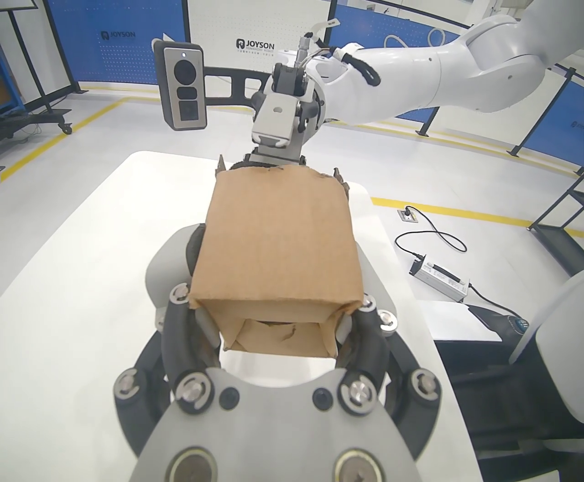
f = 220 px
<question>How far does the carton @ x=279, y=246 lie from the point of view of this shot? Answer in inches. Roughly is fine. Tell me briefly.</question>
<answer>Somewhere near 4 inches.</answer>
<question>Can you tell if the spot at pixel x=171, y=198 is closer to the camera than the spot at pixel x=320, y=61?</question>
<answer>No.</answer>
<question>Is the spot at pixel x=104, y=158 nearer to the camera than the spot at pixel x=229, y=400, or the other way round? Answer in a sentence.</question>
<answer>The spot at pixel x=229, y=400 is closer to the camera.</answer>
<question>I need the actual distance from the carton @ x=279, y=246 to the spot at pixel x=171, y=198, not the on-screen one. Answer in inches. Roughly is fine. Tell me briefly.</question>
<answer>Estimated: 16 inches.</answer>
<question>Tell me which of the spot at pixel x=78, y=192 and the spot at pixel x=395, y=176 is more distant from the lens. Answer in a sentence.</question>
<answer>The spot at pixel x=395, y=176 is more distant.</answer>
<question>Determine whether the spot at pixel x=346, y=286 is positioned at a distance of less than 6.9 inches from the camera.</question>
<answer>Yes.</answer>
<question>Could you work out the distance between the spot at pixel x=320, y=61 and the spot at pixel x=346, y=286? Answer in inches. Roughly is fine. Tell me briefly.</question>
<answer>About 10 inches, straight-line.</answer>
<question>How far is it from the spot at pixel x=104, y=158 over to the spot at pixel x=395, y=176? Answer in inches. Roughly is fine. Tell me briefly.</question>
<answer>approx 95 inches</answer>
